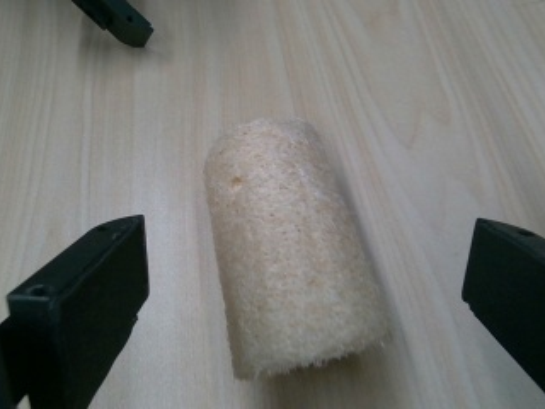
**With the gripper opened to 2 cm, will the loofah sponge fit between the fingers? True or false?**
False

**What's the real length of the loofah sponge, longest dimension? In centimetres, please. Roughly is fine.**
8 cm

**What's the camera's distance to the loofah sponge? In centimetres, please. Roughly is fine.**
10 cm

